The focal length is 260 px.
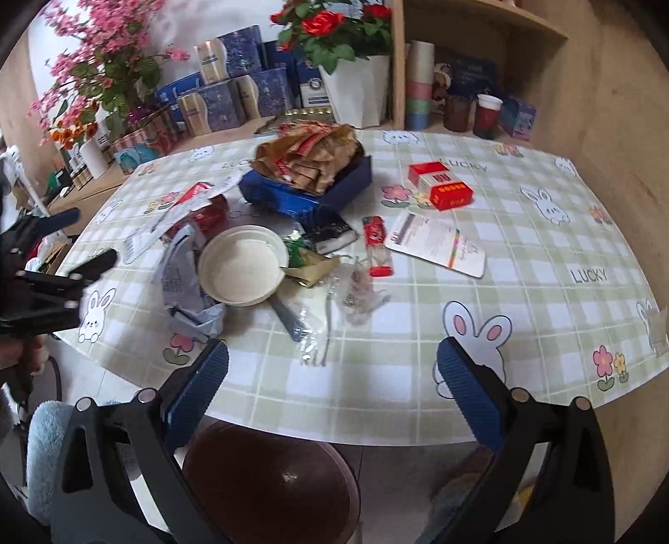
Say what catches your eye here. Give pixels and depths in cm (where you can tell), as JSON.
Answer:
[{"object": "white card", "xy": [439, 243], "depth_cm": 26.3}, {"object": "blue box", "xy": [308, 192]}, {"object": "worktop", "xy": [523, 251], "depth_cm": 26.3}, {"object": "red lighter", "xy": [375, 247], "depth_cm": 27.4}, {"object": "crumpled pale blue wrapper", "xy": [181, 285], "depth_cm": 22.0}, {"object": "white paper bowl", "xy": [242, 265], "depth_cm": 26.3}]

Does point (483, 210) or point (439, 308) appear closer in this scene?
point (439, 308)

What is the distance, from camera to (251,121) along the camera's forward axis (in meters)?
0.726

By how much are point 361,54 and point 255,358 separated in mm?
573

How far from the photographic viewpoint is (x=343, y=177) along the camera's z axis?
0.281 m

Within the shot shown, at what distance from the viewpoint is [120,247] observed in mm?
344

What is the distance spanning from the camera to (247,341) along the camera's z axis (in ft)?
0.746

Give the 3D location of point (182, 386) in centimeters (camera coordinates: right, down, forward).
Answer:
(-5.2, 3.9, 7.1)

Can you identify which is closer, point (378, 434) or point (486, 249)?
point (378, 434)

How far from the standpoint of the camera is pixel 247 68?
57.7 centimetres

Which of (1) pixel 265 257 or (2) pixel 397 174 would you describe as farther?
(2) pixel 397 174

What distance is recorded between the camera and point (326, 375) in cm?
20.3

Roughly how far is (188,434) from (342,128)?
287 millimetres

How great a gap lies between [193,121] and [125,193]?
37.9 cm

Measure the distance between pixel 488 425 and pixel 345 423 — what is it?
13.9 centimetres

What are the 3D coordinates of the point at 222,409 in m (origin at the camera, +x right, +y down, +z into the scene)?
(-0.096, 0.119, 0.186)

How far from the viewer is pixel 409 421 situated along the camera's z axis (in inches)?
6.75

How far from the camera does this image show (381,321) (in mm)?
229
